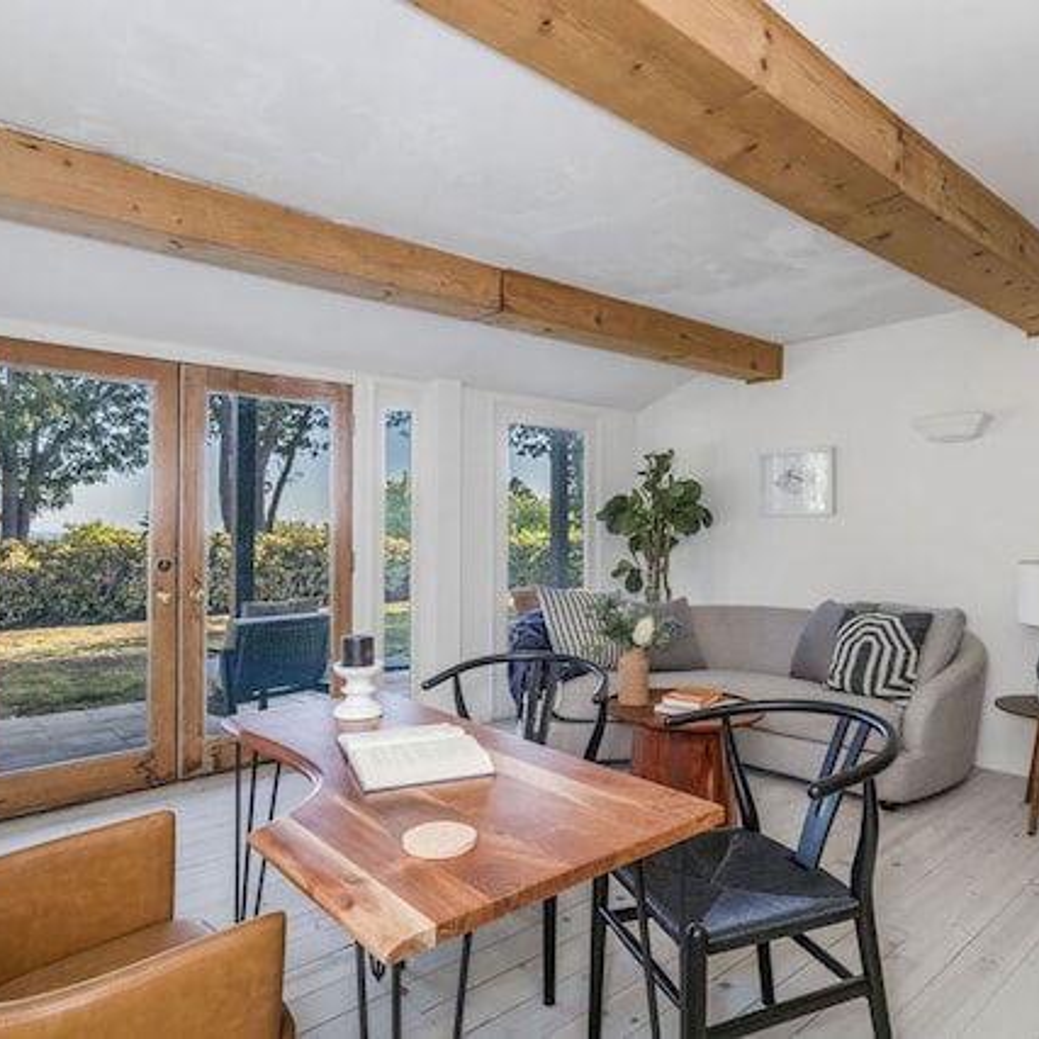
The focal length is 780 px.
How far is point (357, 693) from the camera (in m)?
2.148
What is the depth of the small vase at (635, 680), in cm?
325.2
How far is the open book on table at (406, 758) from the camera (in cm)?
172.5
